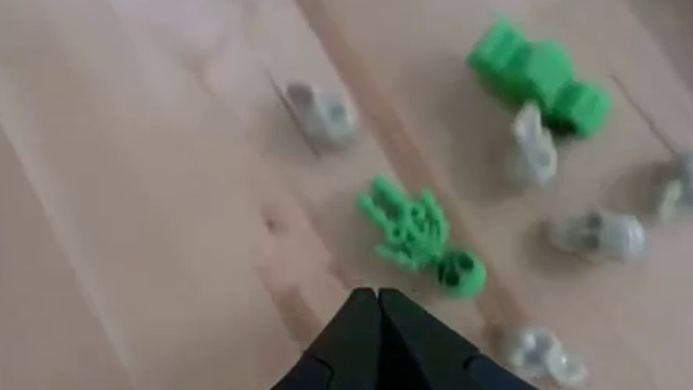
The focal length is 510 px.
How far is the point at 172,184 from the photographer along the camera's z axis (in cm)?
13.3

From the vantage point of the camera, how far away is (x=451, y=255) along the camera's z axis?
0.116m

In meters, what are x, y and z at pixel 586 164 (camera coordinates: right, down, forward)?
(0.058, -0.007, 0.124)

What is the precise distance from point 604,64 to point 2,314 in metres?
0.170

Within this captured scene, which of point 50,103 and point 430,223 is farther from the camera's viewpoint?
point 50,103

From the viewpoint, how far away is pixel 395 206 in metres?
0.120

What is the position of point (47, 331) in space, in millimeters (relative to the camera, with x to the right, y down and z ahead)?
(-80, 37, 131)

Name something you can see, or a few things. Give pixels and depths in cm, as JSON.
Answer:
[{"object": "trinkets", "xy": [415, 236], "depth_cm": 11.7}]

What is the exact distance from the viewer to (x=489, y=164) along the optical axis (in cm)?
12.6

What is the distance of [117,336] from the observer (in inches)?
5.08

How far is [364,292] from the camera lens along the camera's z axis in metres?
0.102

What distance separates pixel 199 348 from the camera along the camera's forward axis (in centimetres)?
12.7

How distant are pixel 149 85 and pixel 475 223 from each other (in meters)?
0.094

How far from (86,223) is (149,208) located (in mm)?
18

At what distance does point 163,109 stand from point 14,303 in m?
0.066

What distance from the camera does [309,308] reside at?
0.126 meters
